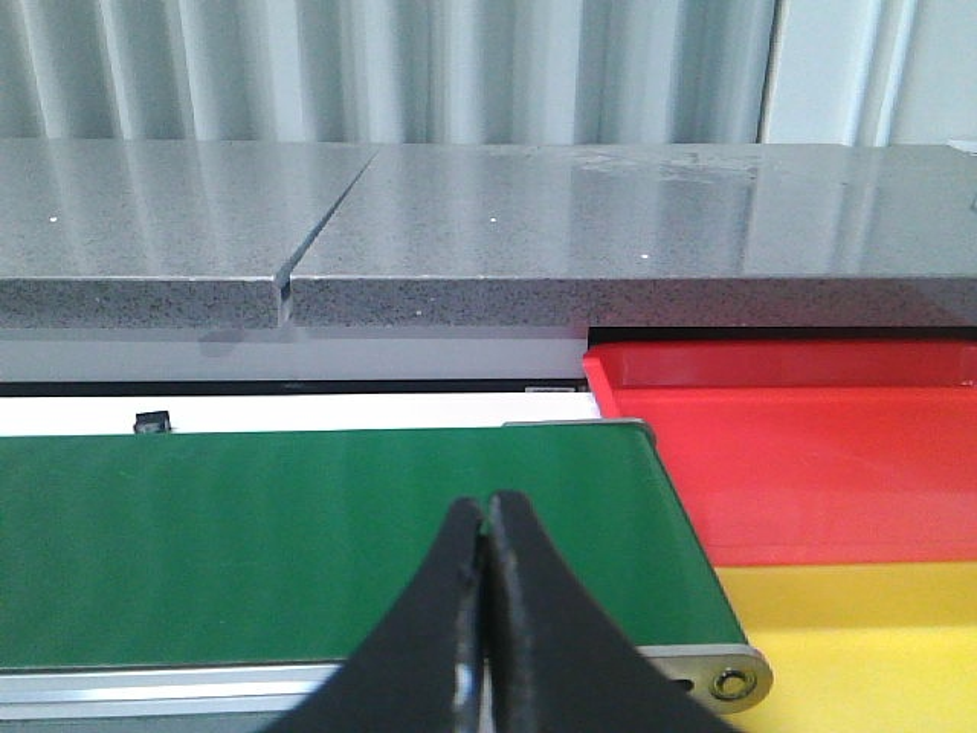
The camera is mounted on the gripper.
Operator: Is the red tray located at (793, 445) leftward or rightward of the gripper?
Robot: right
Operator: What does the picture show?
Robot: Dark gripper fingers reach over a flat green surface with a metal edge, beside red and yellow areas, with grey speckled slabs and a pale ridged backdrop behind.
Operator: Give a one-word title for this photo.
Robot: Trays
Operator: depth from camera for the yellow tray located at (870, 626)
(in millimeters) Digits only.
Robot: 348
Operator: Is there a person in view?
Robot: No, nobody is visible.
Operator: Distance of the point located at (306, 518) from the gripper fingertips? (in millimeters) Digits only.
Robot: 220
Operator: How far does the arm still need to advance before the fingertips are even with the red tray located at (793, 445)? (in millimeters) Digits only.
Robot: 348
